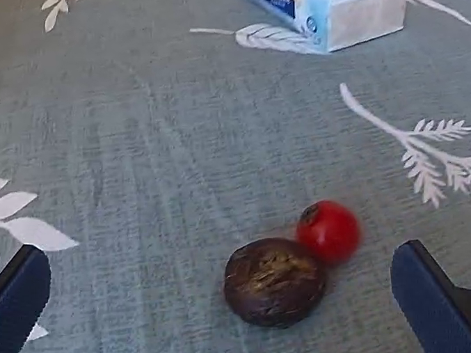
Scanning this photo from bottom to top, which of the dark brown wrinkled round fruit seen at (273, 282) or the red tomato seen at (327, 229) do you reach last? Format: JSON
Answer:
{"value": "the red tomato"}
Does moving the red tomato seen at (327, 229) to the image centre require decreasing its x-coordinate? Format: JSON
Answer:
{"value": "yes"}
